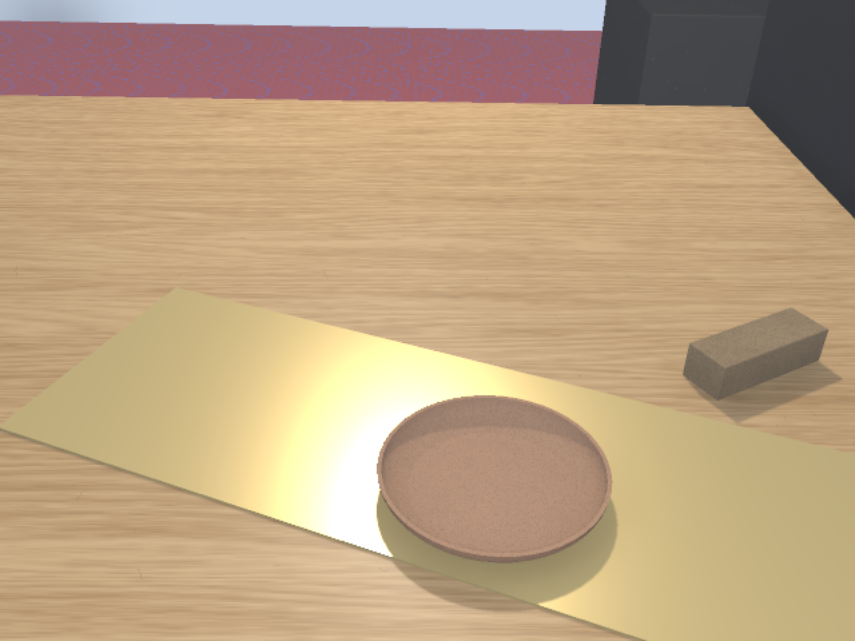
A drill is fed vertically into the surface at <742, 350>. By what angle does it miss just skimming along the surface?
~90 deg

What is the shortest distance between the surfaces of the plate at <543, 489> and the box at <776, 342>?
~156 millimeters

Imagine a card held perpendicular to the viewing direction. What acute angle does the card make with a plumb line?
~33 deg

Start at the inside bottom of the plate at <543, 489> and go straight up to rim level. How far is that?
~21 millimeters

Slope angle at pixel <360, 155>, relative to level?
~0 deg

